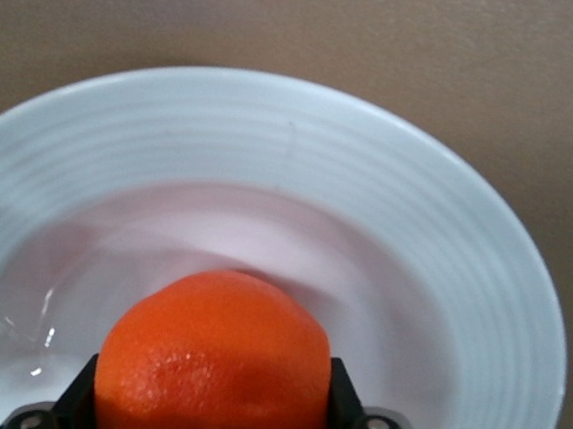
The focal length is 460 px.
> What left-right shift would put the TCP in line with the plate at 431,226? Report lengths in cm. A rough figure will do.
right by 6 centimeters
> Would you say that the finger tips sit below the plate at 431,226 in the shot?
yes
